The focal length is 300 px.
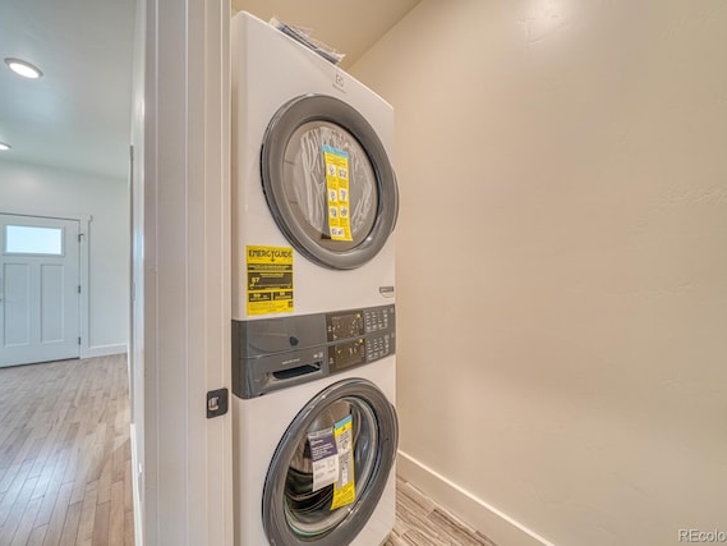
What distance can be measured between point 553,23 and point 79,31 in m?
2.54

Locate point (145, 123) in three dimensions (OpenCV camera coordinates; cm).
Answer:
(-48, -33, 62)

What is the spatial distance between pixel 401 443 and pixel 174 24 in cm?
194

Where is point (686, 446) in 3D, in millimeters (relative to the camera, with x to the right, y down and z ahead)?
(925, 499, 892)

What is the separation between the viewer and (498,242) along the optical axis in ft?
4.22

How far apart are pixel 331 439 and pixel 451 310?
83 cm

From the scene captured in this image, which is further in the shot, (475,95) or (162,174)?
(475,95)

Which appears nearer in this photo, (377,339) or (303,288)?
(303,288)

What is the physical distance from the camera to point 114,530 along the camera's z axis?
4.31 ft

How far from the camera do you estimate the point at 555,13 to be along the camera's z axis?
1119 mm

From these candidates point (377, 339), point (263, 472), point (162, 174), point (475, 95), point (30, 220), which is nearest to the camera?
point (162, 174)

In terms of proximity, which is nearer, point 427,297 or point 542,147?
point 542,147

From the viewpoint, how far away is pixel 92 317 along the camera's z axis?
4.12m

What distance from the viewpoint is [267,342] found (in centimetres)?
73

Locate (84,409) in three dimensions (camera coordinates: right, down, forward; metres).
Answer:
(-2.45, 1.20, 2.49)

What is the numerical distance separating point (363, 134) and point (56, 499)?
7.70 feet

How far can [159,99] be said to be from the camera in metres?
0.58

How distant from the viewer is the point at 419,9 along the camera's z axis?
157cm

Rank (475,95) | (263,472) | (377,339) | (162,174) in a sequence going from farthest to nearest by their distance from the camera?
(475,95) > (377,339) > (263,472) > (162,174)

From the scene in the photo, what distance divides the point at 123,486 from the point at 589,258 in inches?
99.2

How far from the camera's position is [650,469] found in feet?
3.10

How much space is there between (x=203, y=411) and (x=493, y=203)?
1279mm

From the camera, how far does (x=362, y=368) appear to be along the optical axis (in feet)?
3.20
